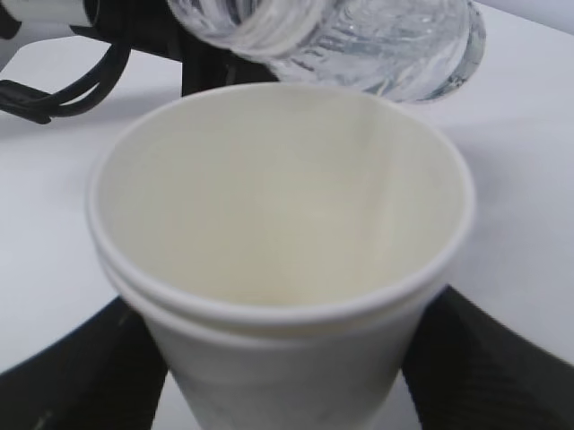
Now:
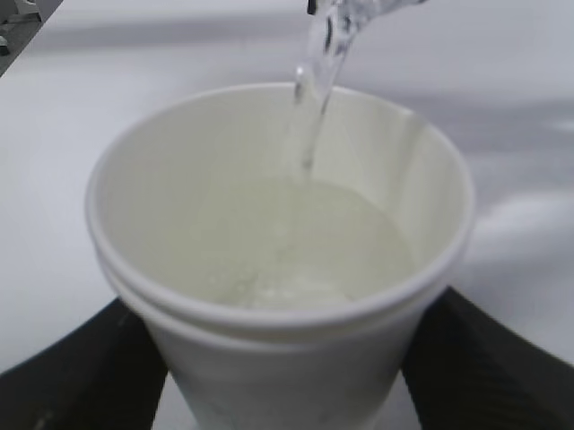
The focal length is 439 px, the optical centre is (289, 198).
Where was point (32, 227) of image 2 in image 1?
out of view
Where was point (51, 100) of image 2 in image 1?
out of view
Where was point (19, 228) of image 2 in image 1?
out of view
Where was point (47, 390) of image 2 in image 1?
on the gripper
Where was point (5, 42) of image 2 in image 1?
out of view
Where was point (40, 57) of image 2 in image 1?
out of view
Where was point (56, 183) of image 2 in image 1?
out of view
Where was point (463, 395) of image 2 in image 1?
on the gripper
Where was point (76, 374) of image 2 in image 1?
on the gripper
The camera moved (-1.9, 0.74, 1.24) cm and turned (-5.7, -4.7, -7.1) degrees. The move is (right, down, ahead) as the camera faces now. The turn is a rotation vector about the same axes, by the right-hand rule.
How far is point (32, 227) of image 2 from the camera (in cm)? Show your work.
Same point in image 1: out of view, so can't triangulate
Depth: about 19.9 cm
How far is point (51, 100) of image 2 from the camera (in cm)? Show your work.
Same point in image 1: out of view, so can't triangulate
Depth: about 28.6 cm
